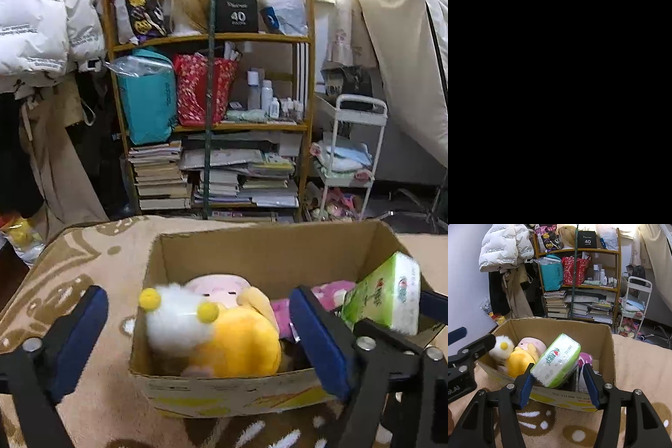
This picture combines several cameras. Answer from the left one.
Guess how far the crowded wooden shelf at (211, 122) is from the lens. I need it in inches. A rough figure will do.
Close to 32 in.
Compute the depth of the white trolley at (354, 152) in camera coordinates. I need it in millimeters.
Depth: 858 mm.
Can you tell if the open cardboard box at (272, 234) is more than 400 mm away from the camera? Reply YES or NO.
NO
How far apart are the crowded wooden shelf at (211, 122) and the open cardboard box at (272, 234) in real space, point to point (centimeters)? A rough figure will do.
Straight line: 64 cm.
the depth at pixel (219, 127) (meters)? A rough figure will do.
I'd estimate 0.88 m.
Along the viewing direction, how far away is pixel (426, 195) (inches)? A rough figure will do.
50 in or so.
